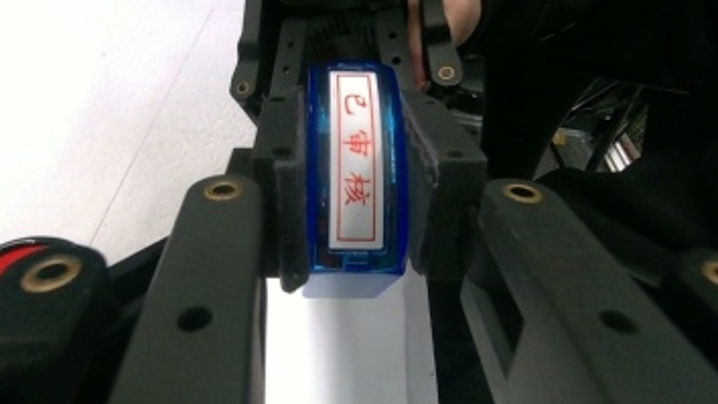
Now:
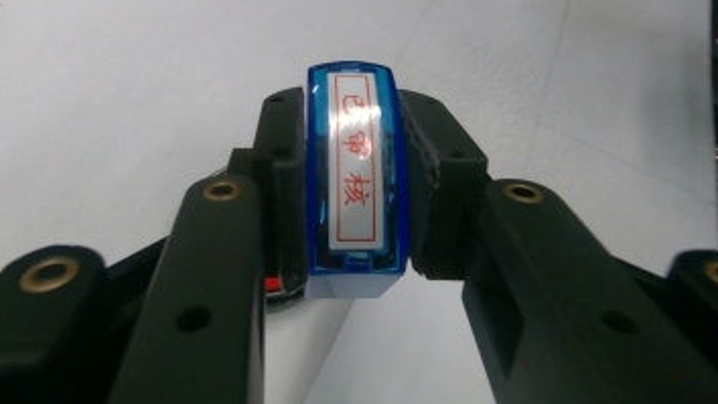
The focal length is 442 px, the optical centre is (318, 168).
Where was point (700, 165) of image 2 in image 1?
hidden
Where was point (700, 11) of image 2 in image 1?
hidden
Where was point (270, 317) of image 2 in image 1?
hidden
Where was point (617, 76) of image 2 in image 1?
hidden
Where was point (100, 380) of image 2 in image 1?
on the gripper
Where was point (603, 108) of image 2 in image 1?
hidden
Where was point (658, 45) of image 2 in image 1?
hidden
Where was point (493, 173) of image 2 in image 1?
hidden
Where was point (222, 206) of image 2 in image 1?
on the gripper
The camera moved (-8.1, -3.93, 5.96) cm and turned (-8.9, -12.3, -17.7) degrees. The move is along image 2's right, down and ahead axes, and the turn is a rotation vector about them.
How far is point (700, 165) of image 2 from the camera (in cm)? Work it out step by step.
Match in image 1: hidden, so can't triangulate
Depth ≈ 26.1 cm
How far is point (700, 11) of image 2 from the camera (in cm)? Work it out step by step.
Match in image 1: hidden, so can't triangulate
Depth ≈ 34.9 cm
